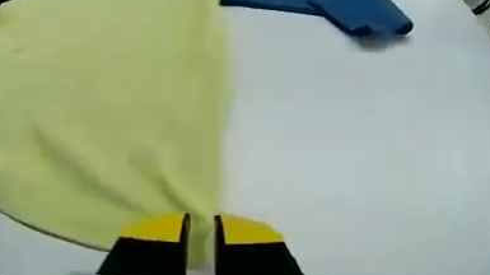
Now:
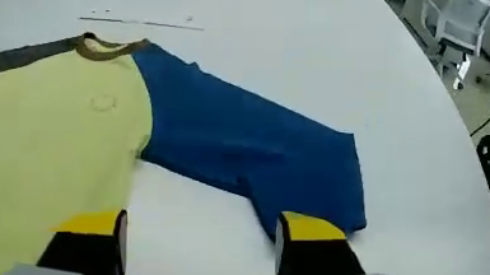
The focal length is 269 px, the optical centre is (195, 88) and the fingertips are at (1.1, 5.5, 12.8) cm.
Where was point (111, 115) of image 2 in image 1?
out of view
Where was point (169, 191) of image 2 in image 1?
[259, 23]
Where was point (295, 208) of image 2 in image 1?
[360, 17]
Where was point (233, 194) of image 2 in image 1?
[309, 15]
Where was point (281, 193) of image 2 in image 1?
[344, 10]
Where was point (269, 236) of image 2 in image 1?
[352, 33]
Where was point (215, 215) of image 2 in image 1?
[305, 29]
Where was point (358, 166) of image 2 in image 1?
out of view
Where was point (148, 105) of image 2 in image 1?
out of view
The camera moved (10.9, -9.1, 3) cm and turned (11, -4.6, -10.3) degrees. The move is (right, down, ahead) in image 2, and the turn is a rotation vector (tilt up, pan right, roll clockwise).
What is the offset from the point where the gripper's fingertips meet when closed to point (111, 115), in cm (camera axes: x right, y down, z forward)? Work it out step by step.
Same point in image 1: out of view, so can't triangulate
Depth ≈ 28.7 cm
Right of the camera ≈ -9.4 cm
Down from the camera ≈ 2.9 cm
From the fingertips = (right, down, depth) - fingertips = (-9.4, 2.9, 28.7) - (1.1, 5.5, 12.8) = (-10.5, -2.6, 15.9) cm
Between the fingers? no
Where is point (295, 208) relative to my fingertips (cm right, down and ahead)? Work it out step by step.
Same point in image 1: (360, 17)
Lens distortion: too large to triangulate
Depth ≈ 18.8 cm
Right of the camera ≈ 7.9 cm
Down from the camera ≈ 9.5 cm
From the fingertips = (right, down, depth) - fingertips = (7.9, 9.5, 18.8) - (1.1, 5.5, 12.8) = (6.8, 4.0, 6.0) cm
Between the fingers? no
